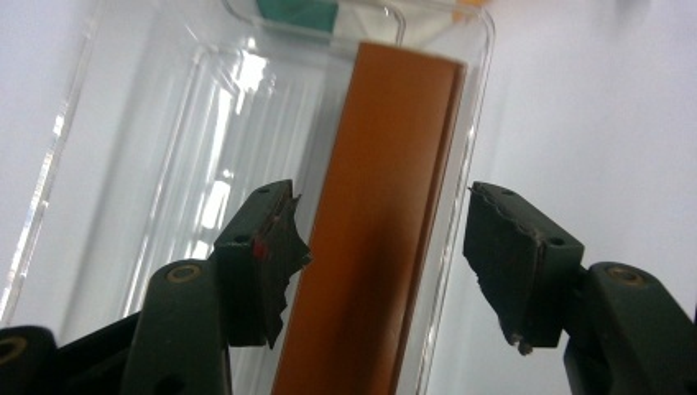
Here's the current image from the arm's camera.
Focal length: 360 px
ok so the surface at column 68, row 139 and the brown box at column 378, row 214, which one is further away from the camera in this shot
surface at column 68, row 139
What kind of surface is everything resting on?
It's a plain, pale surface that looks white or slightly lavender.
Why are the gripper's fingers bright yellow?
They aren't yellow; the gripper's fingers are dark, close to black.
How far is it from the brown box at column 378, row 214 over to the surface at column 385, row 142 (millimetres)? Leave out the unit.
31
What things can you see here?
I can see a clear plastic container, a long brown object, two dark gripper fingers, and partly visible green and orange things at the top edge.
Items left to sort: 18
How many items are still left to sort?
18 items
